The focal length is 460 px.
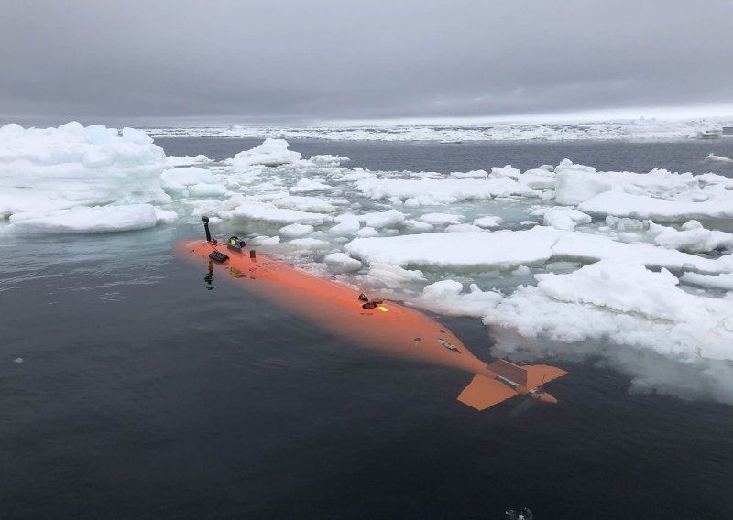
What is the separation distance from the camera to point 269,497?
5.21 meters

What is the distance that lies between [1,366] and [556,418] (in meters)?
9.25

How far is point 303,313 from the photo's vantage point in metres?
9.97

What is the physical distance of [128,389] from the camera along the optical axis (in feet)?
24.2

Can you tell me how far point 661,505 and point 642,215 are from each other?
50.5 feet

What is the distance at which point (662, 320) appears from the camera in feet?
29.8

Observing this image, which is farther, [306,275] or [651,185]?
[651,185]

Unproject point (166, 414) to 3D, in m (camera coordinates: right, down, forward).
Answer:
(-2.93, 2.26, 6.73)

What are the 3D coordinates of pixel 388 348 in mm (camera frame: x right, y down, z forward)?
(413, 1625, 8453)

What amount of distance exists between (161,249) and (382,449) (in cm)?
1230

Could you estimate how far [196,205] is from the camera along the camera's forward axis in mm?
23625

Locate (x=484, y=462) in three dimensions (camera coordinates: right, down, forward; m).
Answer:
(1.46, 2.52, 5.70)

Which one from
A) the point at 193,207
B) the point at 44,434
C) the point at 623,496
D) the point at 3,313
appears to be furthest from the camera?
the point at 193,207

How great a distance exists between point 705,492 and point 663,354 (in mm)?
3162

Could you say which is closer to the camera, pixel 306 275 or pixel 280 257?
pixel 306 275

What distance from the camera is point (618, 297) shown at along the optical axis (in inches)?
381

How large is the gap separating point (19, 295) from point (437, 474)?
11.3 meters

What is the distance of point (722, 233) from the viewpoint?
48.6 ft

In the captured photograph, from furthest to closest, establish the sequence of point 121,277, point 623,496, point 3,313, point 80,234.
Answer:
1. point 80,234
2. point 121,277
3. point 3,313
4. point 623,496

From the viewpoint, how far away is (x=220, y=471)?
5605 millimetres

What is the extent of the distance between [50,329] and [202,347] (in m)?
3.53

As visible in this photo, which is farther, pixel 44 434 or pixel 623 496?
pixel 44 434

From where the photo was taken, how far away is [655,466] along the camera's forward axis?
564cm
